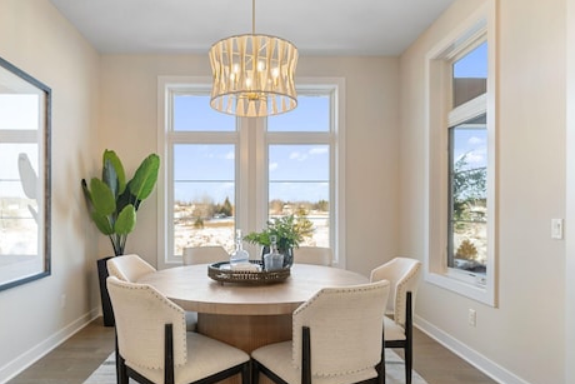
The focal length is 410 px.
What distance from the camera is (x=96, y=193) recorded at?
3666 millimetres

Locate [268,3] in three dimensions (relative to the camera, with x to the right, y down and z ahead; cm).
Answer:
(-16, -152, 340)

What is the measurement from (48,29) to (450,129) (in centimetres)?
349

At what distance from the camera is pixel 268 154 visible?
4.58 m

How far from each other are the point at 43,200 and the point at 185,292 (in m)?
1.75

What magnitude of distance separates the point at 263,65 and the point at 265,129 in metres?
2.15

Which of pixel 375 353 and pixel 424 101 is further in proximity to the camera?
pixel 424 101

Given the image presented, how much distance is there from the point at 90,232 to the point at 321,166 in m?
2.53

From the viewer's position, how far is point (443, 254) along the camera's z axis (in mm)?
3847

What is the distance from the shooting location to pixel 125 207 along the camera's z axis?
3.85 metres

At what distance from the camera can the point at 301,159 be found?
4.64 metres

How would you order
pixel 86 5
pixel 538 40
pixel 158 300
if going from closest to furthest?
pixel 158 300
pixel 538 40
pixel 86 5

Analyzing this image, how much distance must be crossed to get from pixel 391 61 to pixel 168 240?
10.2 ft

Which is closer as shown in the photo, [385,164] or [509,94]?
[509,94]

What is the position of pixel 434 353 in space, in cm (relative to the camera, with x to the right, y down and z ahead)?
(114, 127, 330)

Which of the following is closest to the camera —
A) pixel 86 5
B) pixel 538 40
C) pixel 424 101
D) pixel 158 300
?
pixel 158 300

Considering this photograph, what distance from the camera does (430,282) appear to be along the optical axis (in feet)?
12.5

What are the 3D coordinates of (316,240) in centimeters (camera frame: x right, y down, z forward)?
(32, 54, 462)

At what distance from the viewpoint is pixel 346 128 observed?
456cm

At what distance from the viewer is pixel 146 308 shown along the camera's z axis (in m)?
1.66

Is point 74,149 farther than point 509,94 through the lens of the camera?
Yes

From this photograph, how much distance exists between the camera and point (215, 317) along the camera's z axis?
2203 mm

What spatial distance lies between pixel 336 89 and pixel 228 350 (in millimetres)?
3343
